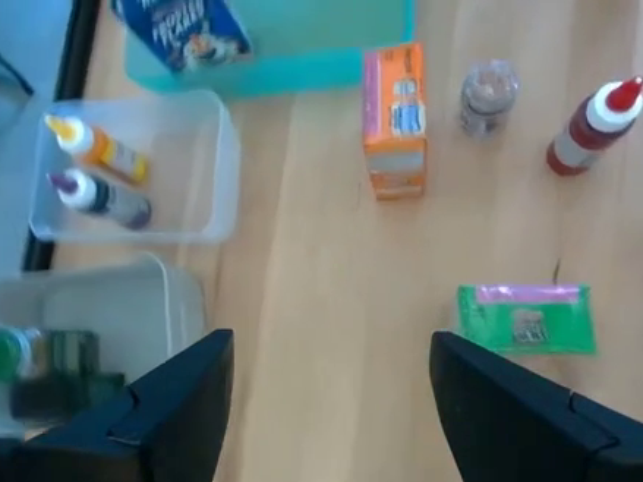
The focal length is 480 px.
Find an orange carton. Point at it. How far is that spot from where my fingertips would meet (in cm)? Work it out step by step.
Where the fingertips would meet: at (331, 351), depth ≈ 11.0 cm
Orange carton: at (394, 101), depth ≈ 29.8 cm
Ahead = object depth − fingertip depth = 29.8 − 11.0 = 18.8 cm
Right of the fingertips ≈ 5.8 cm
Down from the fingertips ≈ -12.4 cm
Total distance = √(ahead² + right² + down²) = √(18.8² + 5.8² + (-12.4)²) = 23.3 cm
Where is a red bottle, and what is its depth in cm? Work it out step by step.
Pixel: (607, 115)
Opposite edges: (580, 106), (614, 141)
Apparent size = √((614 − 580)² + (141 − 106)²) = 49 px
Real size ≈ 3.1 cm
Distance = focal length × real size / apparent size = 480 × 3.1 / 49 = 30.4 cm
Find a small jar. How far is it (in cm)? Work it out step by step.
Pixel: (492, 85)
Opposite edges: (487, 134), (491, 60)
Apparent size = √((491 − 487)² + (134 − 60)²) = 74 px
Real size ≈ 5.9 cm
Distance = focal length × real size / apparent size = 480 × 5.9 / 74 = 38.3 cm
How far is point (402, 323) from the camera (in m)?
0.401
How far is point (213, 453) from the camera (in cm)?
8.9
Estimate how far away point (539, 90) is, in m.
0.395
